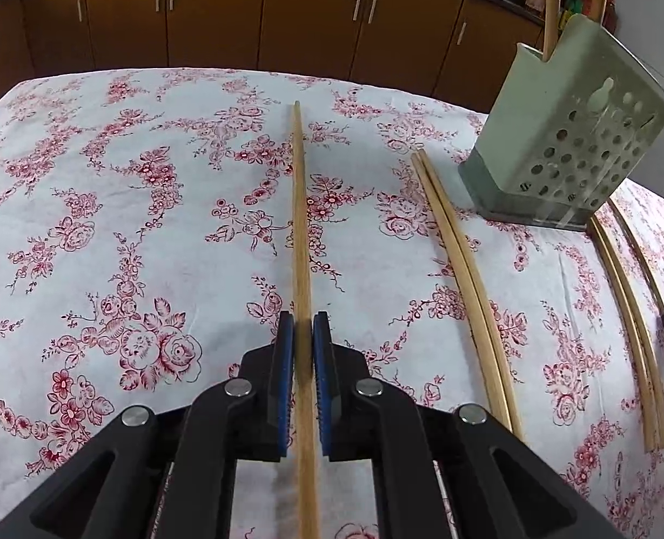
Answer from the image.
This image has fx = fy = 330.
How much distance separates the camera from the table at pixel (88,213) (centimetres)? 13.6 cm
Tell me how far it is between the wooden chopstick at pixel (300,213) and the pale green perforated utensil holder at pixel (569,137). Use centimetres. 16.0 cm
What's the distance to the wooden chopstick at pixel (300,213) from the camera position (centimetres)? 15.9 cm
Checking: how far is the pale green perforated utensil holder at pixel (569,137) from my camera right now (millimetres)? 143 mm
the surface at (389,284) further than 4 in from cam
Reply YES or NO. YES
